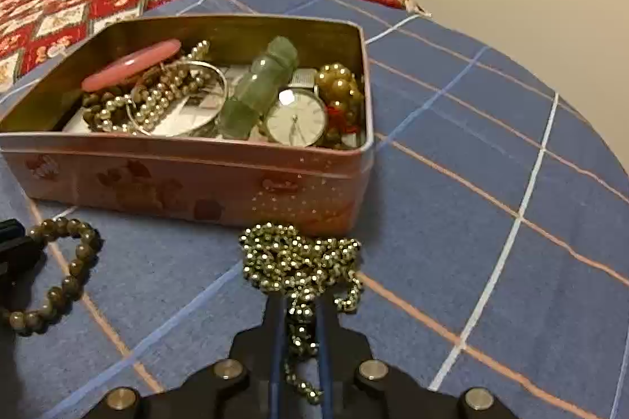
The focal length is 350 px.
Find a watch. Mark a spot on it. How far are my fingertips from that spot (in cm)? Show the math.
Where the fingertips would meet: pixel (298, 310), depth ≈ 12.9 cm
Watch: pixel (298, 119), depth ≈ 16.6 cm
Forward = object depth − fingertip depth = 16.6 − 12.9 = 3.7 cm
Right of the fingertips ≈ 0.0 cm
Down from the fingertips ≈ -8.4 cm
Total distance = √(forward² + right² + down²) = √(3.7² + 0.0² + (-8.4)²) = 9.2 cm
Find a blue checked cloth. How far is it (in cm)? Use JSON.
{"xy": [518, 272], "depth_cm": 14.5}
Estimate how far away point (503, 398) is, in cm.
10.6
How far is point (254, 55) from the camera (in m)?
0.246
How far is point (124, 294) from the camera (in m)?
0.133
